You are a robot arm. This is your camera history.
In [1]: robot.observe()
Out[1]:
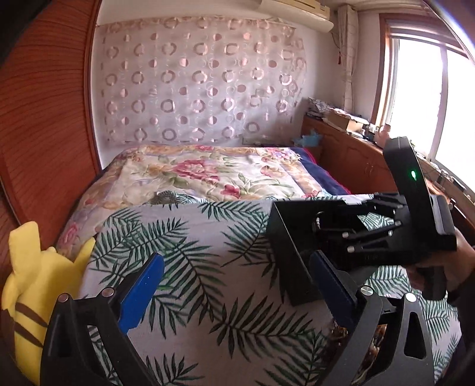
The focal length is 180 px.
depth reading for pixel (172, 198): 0.694 meters.
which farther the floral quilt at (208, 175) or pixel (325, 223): The floral quilt at (208, 175).
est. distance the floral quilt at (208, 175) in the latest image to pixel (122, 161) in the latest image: 0.592 meters.
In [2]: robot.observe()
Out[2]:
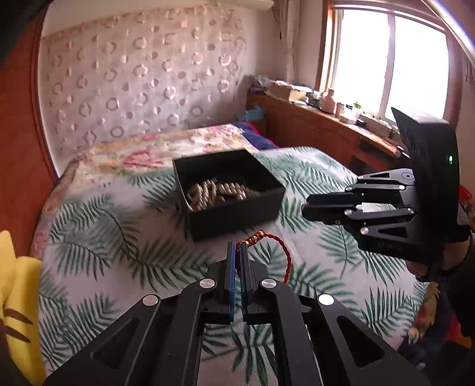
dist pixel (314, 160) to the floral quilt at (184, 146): 0.934 meters.
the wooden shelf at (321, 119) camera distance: 1.318 meters.
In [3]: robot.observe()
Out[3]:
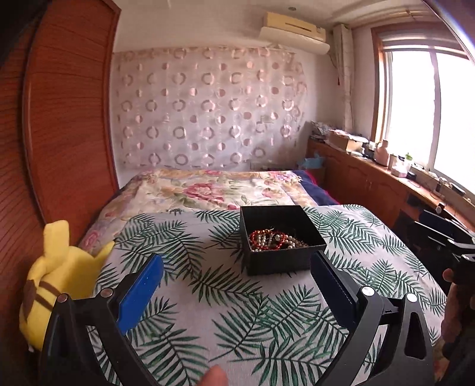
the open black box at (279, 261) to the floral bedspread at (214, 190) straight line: 1.019 meters.
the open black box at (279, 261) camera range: 0.269 meters.
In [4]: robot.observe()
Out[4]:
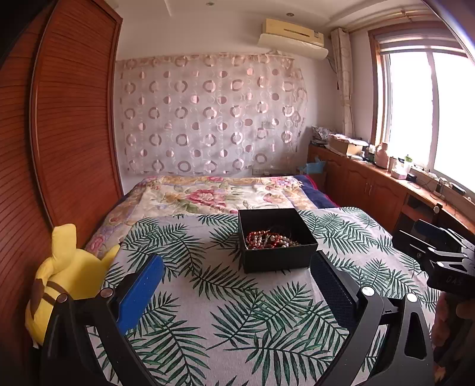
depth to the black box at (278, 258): 0.293 meters.
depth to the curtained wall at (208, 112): 1.916 meters.
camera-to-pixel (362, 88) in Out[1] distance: 1.422 meters.
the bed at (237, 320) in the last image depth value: 0.222 meters.
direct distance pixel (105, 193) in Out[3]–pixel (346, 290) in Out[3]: 1.330 meters.
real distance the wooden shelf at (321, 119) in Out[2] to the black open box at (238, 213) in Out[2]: 1.488 meters.
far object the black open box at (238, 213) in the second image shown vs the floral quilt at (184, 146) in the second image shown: The floral quilt.
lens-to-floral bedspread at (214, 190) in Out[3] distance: 1.247 meters.
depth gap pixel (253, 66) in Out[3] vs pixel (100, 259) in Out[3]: 1.218 meters.
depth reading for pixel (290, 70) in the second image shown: 1.695 meters.
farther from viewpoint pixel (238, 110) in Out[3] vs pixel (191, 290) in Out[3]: Pixel (238, 110) in Out[3].
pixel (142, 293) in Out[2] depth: 0.165 meters.
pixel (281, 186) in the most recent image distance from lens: 1.460 meters.
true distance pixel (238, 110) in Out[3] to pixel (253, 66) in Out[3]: 0.584 meters.
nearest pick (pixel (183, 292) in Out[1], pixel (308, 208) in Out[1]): Pixel (183, 292) in Out[1].
